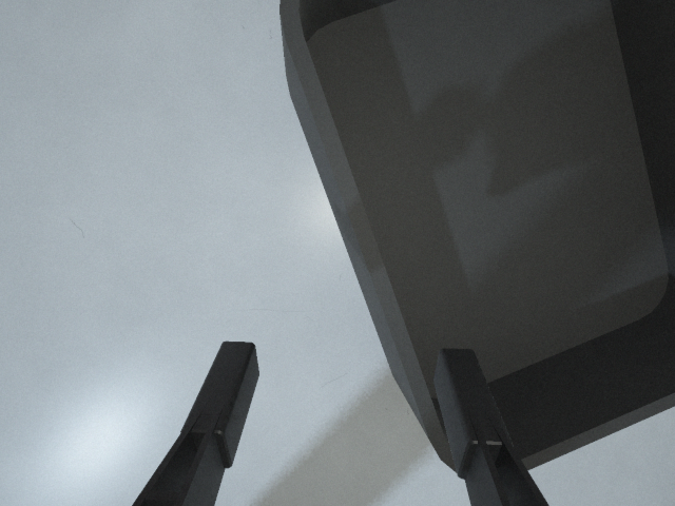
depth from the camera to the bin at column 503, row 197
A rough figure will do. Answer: About 21 cm from the camera.
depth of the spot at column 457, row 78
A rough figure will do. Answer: About 20 cm from the camera.
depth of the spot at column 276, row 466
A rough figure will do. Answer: About 21 cm from the camera.
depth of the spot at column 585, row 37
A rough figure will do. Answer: About 20 cm from the camera.
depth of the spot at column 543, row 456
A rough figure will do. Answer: About 16 cm from the camera.
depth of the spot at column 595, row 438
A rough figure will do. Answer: About 16 cm from the camera.
